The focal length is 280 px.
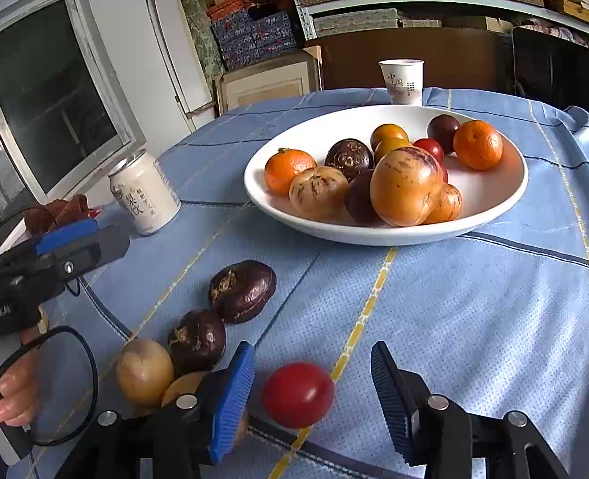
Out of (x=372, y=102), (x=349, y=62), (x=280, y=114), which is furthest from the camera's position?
(x=349, y=62)

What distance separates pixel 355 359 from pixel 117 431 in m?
0.117

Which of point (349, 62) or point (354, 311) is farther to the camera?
point (349, 62)

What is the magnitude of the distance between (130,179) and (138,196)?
2.2cm

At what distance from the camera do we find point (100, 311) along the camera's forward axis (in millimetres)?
233

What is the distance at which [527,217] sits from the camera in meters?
0.171

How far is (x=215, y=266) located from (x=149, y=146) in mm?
1383

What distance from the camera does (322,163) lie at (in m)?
0.300

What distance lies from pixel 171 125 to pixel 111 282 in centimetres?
138.0

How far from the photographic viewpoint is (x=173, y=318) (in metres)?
0.195

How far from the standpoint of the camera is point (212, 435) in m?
0.058

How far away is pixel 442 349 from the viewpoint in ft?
0.408

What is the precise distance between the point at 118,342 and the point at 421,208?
0.242 m

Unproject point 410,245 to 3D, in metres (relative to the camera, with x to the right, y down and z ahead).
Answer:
(0.080, 0.003, 0.183)

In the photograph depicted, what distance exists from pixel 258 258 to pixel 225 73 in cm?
158.6

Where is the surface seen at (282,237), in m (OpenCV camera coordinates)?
(-0.010, -0.002, 0.227)

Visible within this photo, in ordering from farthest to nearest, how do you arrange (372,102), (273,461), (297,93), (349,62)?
(297,93), (349,62), (372,102), (273,461)

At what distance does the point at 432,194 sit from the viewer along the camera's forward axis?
13.5cm

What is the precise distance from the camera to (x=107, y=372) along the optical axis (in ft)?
0.559

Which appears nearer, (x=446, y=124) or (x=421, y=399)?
(x=421, y=399)

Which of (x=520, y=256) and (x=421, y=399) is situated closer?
(x=421, y=399)

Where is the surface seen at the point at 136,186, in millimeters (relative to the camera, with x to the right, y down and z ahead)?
(-171, -61, 269)

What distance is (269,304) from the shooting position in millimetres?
180
